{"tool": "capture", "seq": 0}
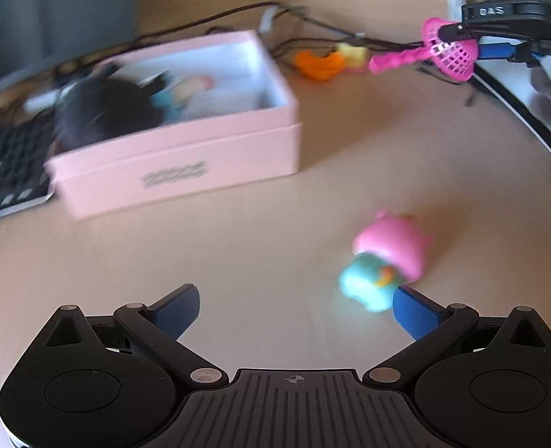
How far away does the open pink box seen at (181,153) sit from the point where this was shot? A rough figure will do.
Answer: Approx. 21 centimeters.
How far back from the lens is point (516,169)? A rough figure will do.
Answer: Approx. 28 centimeters.
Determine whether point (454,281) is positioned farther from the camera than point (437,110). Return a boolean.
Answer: False
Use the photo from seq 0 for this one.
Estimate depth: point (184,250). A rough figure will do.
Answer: Approx. 21 centimeters.
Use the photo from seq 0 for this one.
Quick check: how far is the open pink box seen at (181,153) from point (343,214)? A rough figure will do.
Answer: Approx. 13 centimeters.
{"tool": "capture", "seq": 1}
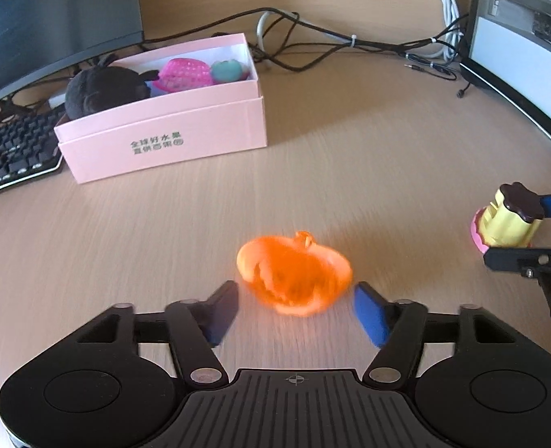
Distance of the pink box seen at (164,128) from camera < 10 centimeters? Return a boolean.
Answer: False
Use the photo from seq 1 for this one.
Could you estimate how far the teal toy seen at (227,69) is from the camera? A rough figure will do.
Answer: Approx. 32 centimeters.
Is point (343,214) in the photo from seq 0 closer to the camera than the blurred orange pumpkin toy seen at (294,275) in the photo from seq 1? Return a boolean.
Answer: False
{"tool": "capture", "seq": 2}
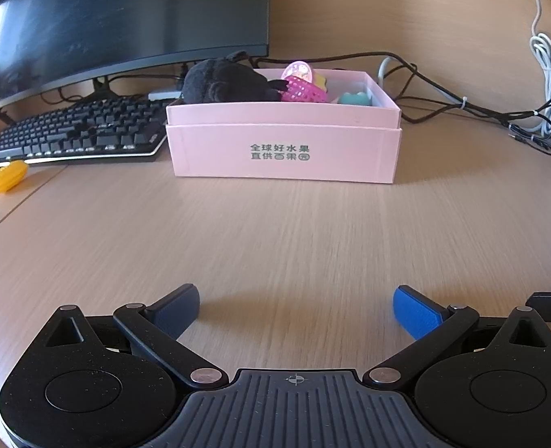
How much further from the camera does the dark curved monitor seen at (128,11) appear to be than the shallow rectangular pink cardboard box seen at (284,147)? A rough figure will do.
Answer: Approx. 10 centimeters.
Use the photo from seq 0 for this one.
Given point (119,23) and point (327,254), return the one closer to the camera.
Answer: Point (327,254).
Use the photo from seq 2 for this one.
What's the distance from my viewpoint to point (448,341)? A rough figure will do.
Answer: Approx. 7 centimeters.
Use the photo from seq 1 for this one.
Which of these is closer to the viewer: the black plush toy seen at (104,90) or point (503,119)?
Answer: The black plush toy seen at (104,90).
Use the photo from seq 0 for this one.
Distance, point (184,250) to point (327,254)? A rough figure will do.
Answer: Approx. 10 centimeters.
